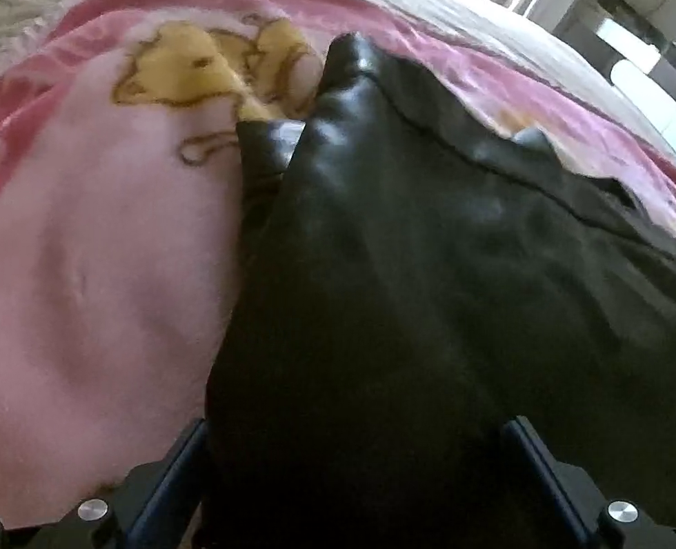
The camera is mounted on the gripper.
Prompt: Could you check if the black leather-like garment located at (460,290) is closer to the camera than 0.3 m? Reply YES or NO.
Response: YES

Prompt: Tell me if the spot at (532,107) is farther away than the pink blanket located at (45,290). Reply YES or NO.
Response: YES

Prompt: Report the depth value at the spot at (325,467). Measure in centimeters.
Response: 8.6 cm

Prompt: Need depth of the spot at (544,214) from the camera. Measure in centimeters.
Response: 17.5 cm

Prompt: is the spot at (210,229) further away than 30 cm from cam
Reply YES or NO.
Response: NO

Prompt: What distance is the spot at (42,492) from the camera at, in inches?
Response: 3.4 in

